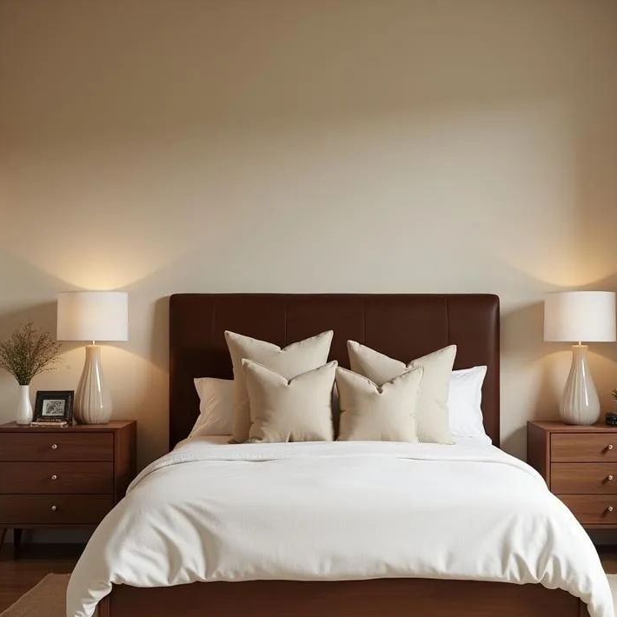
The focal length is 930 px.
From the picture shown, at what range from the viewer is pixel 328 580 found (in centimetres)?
311

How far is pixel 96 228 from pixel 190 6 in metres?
1.31

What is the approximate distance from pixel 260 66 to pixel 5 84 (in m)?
1.38

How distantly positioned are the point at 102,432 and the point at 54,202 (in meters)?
1.33

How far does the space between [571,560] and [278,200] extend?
2.68 meters

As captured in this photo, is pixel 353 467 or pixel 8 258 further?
pixel 8 258

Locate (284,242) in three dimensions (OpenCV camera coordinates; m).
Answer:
(-0.13, -0.36, 5.08)

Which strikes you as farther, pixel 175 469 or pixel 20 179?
pixel 20 179

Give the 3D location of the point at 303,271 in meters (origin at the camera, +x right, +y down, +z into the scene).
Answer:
(-0.03, -0.20, 5.07)

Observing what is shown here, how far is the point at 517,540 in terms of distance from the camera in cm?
309

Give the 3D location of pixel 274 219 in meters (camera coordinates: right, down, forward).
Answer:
(-0.19, -0.48, 5.08)

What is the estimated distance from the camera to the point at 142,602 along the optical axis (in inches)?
125

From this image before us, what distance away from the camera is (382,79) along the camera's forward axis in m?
5.10

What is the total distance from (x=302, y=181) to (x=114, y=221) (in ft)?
3.43

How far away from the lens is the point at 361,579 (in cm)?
312

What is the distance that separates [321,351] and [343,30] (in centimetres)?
181

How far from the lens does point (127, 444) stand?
4.77m

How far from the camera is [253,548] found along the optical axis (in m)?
3.10

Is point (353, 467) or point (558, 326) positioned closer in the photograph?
point (353, 467)

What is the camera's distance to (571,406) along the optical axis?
4.73 m

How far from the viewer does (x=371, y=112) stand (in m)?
5.10
